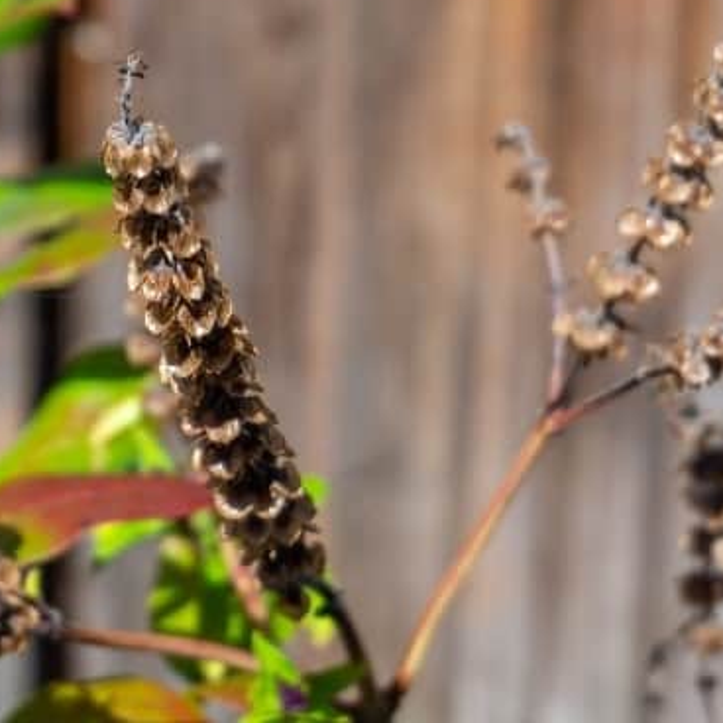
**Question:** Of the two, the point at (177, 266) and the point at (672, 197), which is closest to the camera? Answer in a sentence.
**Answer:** The point at (177, 266) sits closer.

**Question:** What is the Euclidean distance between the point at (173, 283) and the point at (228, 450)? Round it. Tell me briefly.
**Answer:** roughly 1 inch

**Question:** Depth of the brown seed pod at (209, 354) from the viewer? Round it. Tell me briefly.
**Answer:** Estimated at 13 inches.

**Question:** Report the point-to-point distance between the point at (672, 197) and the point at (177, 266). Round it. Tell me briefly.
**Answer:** Somewhere around 4 inches.

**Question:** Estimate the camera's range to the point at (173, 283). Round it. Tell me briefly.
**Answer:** Roughly 13 inches from the viewpoint.

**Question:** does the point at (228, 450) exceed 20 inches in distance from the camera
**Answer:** No

